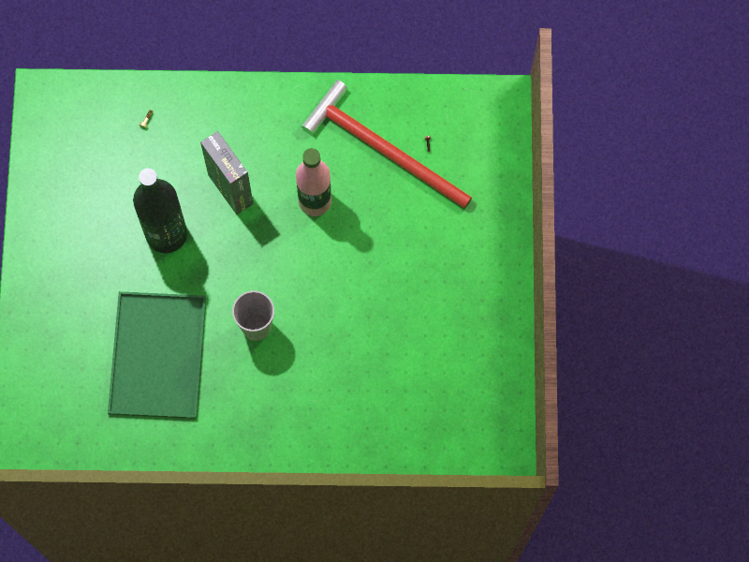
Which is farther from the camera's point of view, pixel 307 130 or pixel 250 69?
pixel 250 69

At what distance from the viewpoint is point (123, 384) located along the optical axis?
3.329 metres

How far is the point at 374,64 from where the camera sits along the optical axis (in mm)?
4485

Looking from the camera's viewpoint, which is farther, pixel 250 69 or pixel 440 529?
pixel 250 69

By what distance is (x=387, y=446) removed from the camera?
130.02 inches

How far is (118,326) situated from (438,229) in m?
0.599

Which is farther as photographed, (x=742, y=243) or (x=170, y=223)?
(x=742, y=243)

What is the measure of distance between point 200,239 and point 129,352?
0.798 feet

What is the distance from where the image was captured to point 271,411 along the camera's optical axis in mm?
3319

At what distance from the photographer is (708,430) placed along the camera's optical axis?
13.902ft

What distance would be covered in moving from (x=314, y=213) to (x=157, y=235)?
0.956 ft

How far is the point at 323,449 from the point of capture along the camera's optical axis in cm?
330.1

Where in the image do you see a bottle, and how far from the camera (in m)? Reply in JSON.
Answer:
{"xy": [159, 213], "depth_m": 3.210}

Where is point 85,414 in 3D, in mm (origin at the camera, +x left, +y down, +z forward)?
(506, 234, 3316)

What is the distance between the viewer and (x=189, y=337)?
3.353 m

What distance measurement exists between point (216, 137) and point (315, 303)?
13.73 inches

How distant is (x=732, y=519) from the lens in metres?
4.181

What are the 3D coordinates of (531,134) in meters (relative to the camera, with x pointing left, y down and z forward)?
(-0.288, -0.269, 3.469)

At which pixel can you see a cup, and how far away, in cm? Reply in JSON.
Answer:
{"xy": [254, 314], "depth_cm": 336.4}
